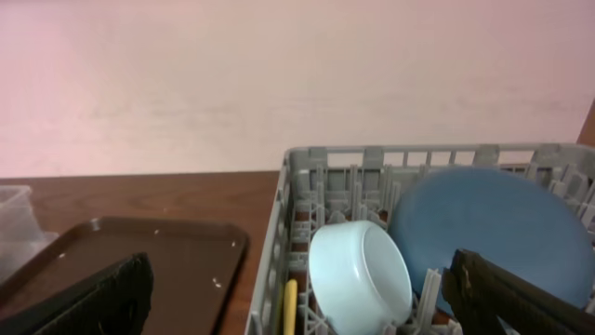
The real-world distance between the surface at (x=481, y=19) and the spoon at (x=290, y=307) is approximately 55.2 centimeters.
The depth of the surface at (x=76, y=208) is 56.2 centimeters.
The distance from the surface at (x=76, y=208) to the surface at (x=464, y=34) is 77.4 centimeters.
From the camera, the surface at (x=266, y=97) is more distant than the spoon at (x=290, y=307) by 25.8 centimeters.
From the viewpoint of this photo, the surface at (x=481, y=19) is 51.3 centimeters away.
